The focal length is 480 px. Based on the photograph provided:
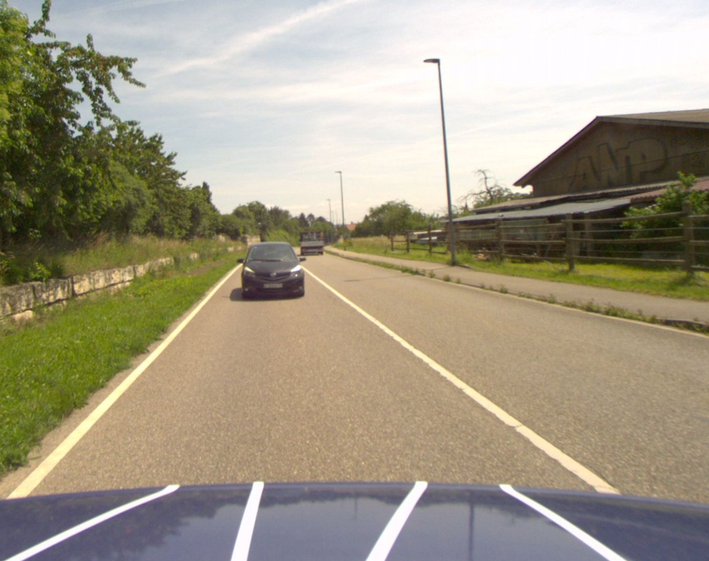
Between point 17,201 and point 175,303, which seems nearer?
point 17,201

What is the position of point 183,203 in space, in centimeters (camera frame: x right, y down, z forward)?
(-1174, -520, 3068)

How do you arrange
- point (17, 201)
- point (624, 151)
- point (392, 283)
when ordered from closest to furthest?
point (17, 201)
point (392, 283)
point (624, 151)

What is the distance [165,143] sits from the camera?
30.2 meters

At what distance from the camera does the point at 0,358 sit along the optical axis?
6555mm

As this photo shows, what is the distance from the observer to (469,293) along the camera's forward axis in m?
13.6

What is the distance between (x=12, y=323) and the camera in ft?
27.5

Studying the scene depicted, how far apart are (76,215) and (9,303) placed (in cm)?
497

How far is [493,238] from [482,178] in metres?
30.2

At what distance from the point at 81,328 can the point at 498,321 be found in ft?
26.1

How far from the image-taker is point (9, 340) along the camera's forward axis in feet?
25.5

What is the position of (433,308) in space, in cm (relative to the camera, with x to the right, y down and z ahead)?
(155, 58, 1110)

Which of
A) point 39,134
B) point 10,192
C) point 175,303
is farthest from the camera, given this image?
point 175,303

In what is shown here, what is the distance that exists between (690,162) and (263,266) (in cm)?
1944

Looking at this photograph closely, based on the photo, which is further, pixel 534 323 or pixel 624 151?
pixel 624 151

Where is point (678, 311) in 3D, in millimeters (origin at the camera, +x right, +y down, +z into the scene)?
(5329, 470, 9634)

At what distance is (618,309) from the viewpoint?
1004cm

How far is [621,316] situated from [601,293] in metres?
3.34

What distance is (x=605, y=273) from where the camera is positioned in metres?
15.7

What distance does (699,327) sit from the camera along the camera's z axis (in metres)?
8.03

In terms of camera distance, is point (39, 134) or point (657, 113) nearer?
point (39, 134)

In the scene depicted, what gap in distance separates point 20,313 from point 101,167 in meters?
4.67

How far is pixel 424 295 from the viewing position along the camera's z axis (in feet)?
44.8
